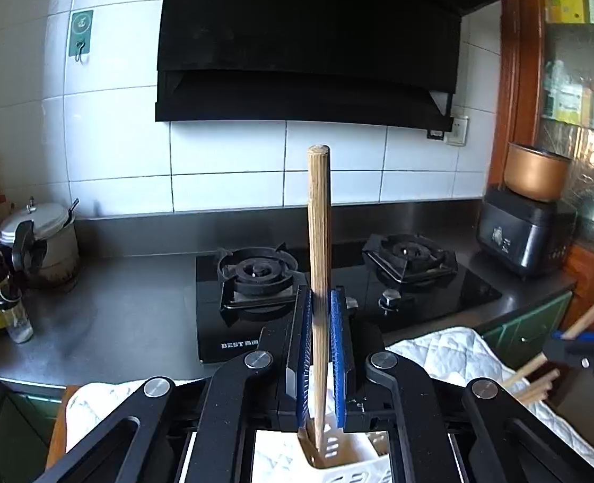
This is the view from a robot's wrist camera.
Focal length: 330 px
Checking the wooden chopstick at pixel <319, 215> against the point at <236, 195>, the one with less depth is the wooden chopstick at pixel <319, 215>.
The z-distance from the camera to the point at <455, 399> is 7 centimetres.
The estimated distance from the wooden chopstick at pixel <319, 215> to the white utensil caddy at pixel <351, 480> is 28 centimetres.
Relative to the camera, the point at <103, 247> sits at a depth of 86 centimetres.
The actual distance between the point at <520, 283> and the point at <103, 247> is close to 123 centimetres.
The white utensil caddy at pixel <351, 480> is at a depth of 25 centimetres.
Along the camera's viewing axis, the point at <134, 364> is 52 centimetres out.
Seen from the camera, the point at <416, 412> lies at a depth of 6 centimetres.
